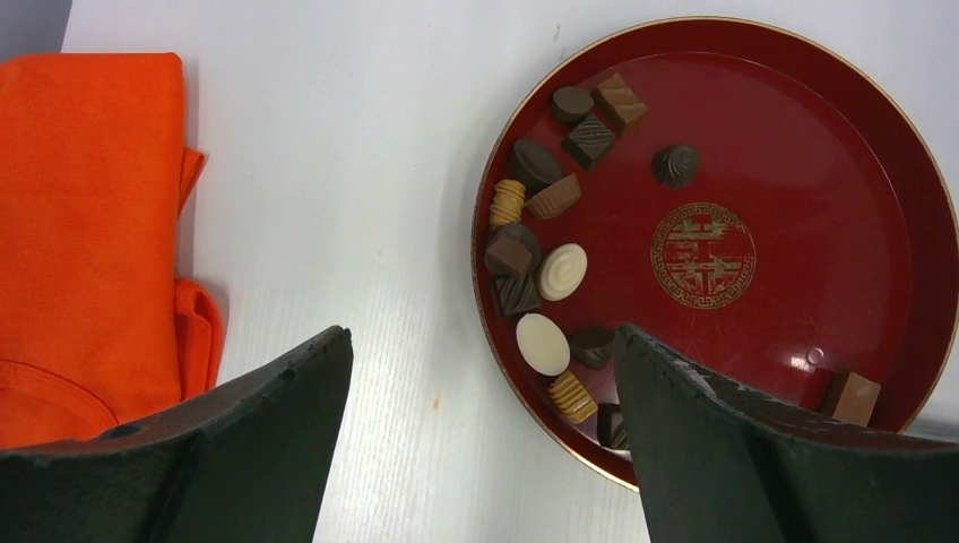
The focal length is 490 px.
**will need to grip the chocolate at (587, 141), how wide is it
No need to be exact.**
approximately 3 centimetres

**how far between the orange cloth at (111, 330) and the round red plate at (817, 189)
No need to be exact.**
approximately 45 centimetres

